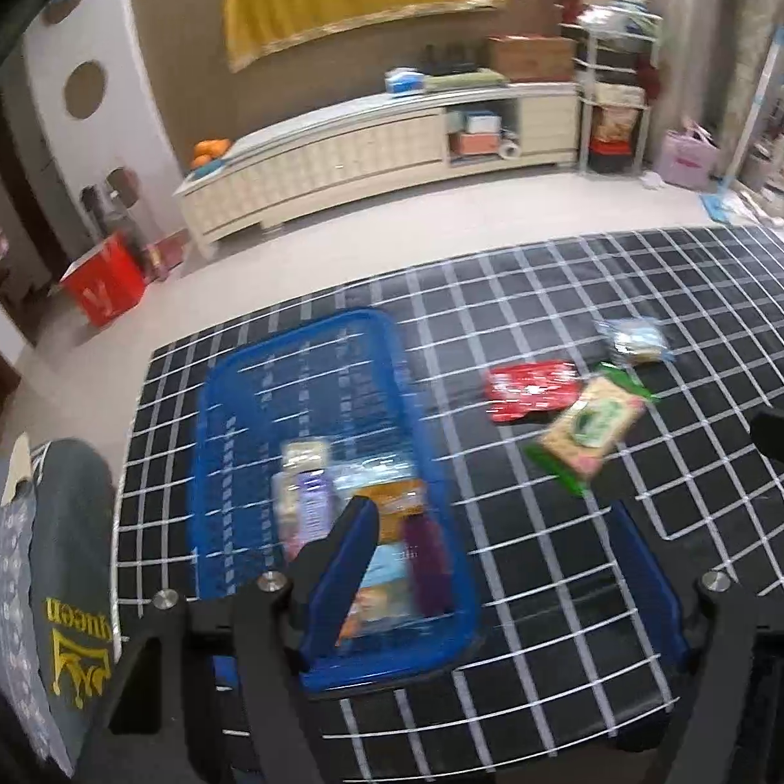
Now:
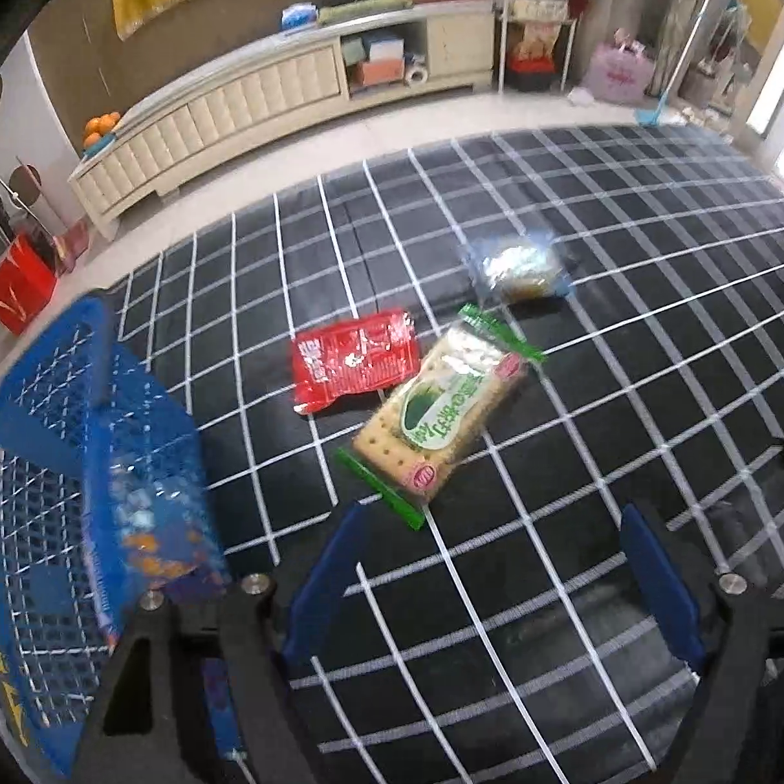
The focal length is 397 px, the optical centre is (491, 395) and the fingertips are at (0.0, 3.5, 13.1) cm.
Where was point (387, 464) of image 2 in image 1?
[564, 455]
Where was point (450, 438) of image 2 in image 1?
[603, 442]
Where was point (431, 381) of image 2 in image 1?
[591, 406]
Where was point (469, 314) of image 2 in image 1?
[607, 369]
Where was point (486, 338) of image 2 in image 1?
[619, 384]
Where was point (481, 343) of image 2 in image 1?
[617, 387]
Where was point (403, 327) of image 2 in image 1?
[567, 372]
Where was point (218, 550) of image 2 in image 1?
[446, 502]
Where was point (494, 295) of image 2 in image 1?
[623, 358]
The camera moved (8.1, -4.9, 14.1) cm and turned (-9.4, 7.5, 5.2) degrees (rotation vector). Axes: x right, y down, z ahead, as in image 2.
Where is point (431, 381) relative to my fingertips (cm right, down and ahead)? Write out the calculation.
Match in image 1: (591, 406)
Lens distortion: small
With the camera's turn undone = (591, 406) rotated by (9.4, -7.5, -5.2) degrees = (536, 334)
Parallax in x = 536 - 431 = 105 px
Pixels from centre = 536 - 491 = 45 px
Depth = (focal length * move right - pixels from centre * move ahead) / parallax = (397 * 8.1 - 45 * 14.1) / 105 = (3215.7 - 634.5) / 105 = 2581.2 / 105 = 24.6 cm
Right of the camera = (x - centre x) * depth / focal length = (431 - 491) * 24.6 / 397 = -3.7 cm
Down from the camera = (y - centre y) * depth / focal length = (381 - 395) * 24.6 / 397 = -0.9 cm
From the fingertips = (right, down, depth) - fingertips = (-3.7, -0.9, 24.6) - (0.0, 3.5, 13.1) = (-3.7, -4.4, 11.5) cm
Would the fingertips close on that exact spot? no
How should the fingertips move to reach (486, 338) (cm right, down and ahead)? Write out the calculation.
Match in image 1: (619, 384)
Lens distortion: too large to triangulate
Depth ≈ 26.0 cm
Right of the camera = (x - centre x) * depth / focal length = (486 - 491) * 26.0 / 397 = -0.3 cm
Down from the camera = (y - centre y) * depth / focal length = (338 - 395) * 26.0 / 397 = -3.7 cm
From the fingertips = (right, down, depth) - fingertips = (-0.3, -3.7, 26.0) - (0.0, 3.5, 13.1) = (-0.3, -7.2, 12.9) cm
Would the fingertips close on that exact spot? no
